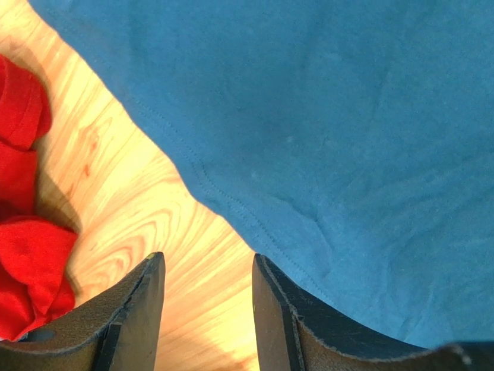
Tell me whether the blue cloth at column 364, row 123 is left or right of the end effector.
right
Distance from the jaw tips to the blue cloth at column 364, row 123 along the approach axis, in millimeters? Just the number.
83
